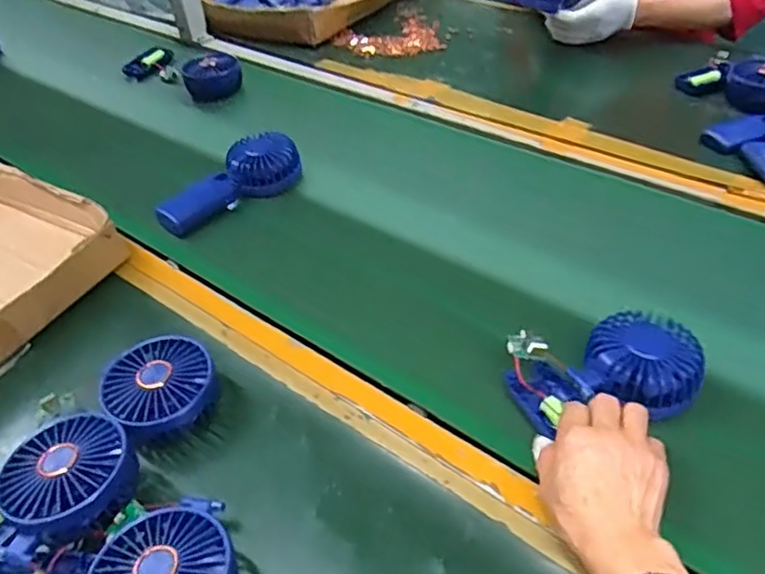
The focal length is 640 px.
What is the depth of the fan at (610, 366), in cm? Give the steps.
Endpoints: (507, 388), (704, 354)
Physical size ≈ 15.5 cm
Size in pixels = √((704 − 507)² + (388 − 354)²) = 200 px
Distance = focal length × physical size / size in pixels = 640 × 15.5 / 200 = 49.6 cm
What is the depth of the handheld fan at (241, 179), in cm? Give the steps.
Endpoints: (154, 213), (297, 148)
Physical size ≈ 18.0 cm
Size in pixels = √((297 − 154)² + (213 − 148)²) = 157 px
Distance = focal length × physical size / size in pixels = 640 × 18.0 / 157 = 73.4 cm
